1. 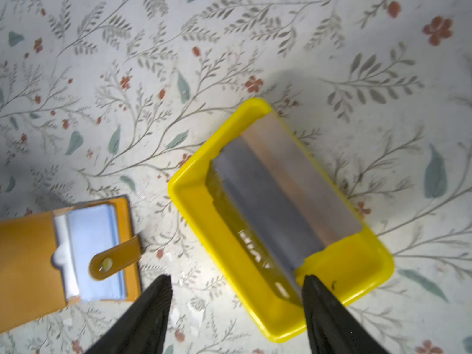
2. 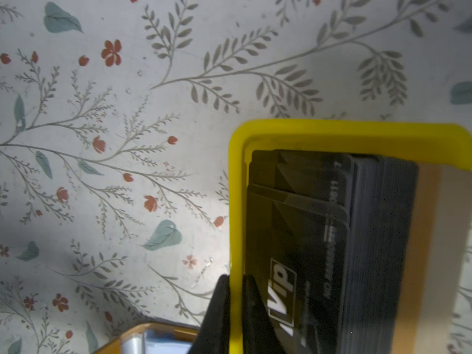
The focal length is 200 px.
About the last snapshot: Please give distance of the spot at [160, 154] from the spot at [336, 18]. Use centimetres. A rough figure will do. Around 13 cm, point to point.
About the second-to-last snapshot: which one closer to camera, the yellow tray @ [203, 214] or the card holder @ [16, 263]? Should be the yellow tray.
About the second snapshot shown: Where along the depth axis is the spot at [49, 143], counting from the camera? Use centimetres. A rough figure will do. It's about 16 cm away.
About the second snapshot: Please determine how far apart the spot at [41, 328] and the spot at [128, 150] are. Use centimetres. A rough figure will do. Roughly 19 cm in a straight line.
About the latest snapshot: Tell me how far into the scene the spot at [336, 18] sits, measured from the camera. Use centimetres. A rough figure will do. Somewhere near 11 cm.
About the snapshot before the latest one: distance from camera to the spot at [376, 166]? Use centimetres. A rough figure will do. I'd estimate 15 cm.
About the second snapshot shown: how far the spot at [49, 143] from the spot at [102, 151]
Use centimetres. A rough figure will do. Somewhere around 5 cm.
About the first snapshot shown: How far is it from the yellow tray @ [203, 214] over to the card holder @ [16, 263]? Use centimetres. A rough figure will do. It's about 21 cm.
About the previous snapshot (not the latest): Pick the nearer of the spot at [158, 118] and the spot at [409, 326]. I'd say the spot at [409, 326].
